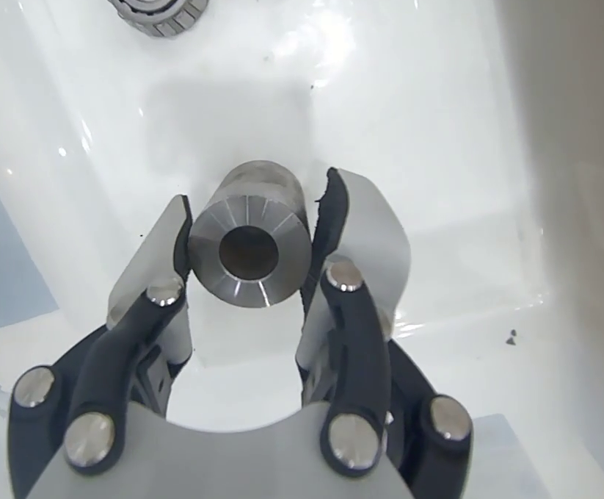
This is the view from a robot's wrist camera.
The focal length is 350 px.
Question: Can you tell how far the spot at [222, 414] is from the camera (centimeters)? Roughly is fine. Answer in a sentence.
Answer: The spot at [222, 414] sits 20 centimeters from the camera.

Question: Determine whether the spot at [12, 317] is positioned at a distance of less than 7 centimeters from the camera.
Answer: no

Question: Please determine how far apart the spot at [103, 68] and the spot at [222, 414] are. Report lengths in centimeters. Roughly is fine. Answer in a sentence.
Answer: The direct distance between the spot at [103, 68] and the spot at [222, 414] works out to 18 centimeters.

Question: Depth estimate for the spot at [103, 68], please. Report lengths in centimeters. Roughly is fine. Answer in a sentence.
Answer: Relative to the camera, the spot at [103, 68] sits at a depth of 12 centimeters.

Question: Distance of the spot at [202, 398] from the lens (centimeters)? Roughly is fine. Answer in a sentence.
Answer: The depth of the spot at [202, 398] is 19 centimeters.

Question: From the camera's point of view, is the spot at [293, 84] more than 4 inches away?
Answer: yes

